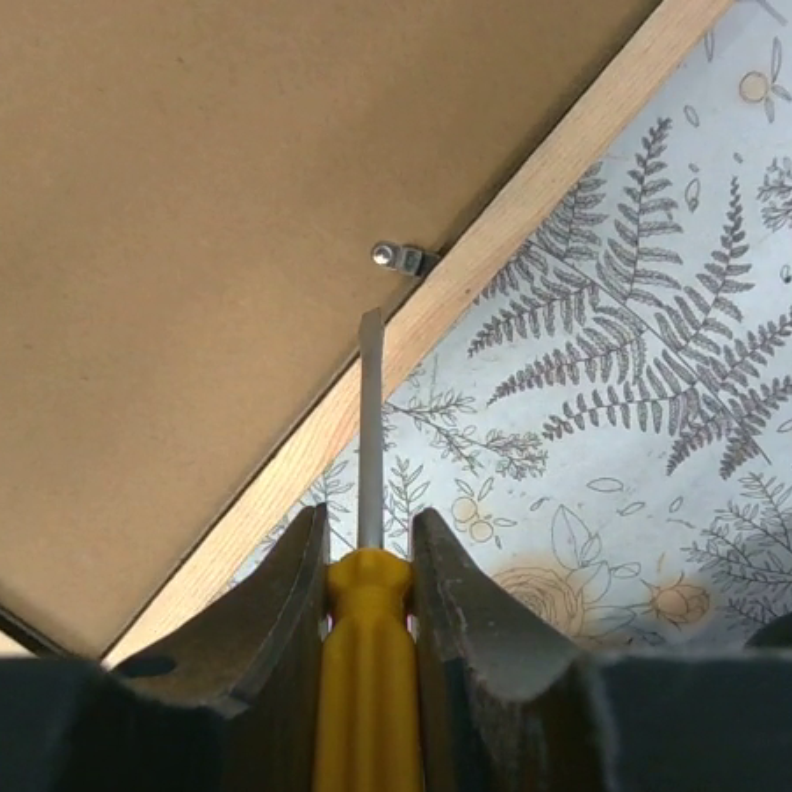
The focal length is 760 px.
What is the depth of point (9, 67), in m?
0.221
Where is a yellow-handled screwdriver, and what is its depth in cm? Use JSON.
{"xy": [369, 780], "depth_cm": 9.4}
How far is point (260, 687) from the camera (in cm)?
6.3
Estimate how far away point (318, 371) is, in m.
0.247
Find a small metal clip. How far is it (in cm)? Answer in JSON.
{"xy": [406, 259], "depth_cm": 23.3}
